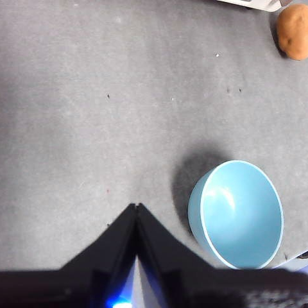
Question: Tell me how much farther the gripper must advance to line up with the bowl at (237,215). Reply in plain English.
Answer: About 22 centimeters.

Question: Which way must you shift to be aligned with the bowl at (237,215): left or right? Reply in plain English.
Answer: Should be right.

